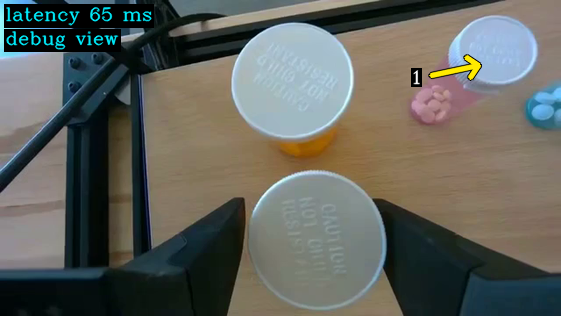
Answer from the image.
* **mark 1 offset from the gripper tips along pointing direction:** 0.7 cm
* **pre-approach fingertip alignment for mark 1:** right 5.8 cm, up 5.3 cm
